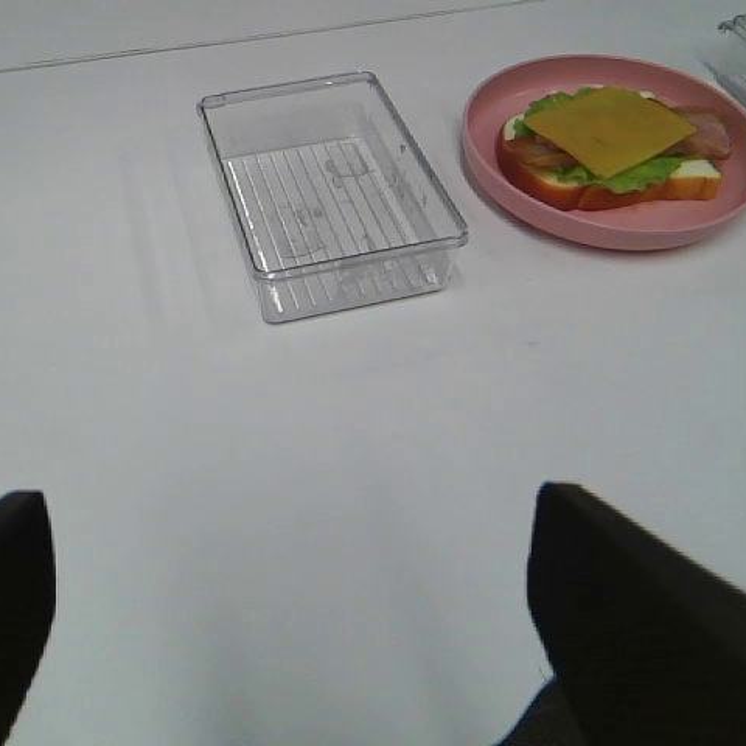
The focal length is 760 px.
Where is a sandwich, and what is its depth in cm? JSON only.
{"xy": [597, 146], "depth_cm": 53.3}
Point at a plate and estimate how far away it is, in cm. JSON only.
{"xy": [650, 226], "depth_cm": 52.3}
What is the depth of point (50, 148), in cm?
59.2
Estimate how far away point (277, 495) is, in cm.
39.8
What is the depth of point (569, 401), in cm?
43.6
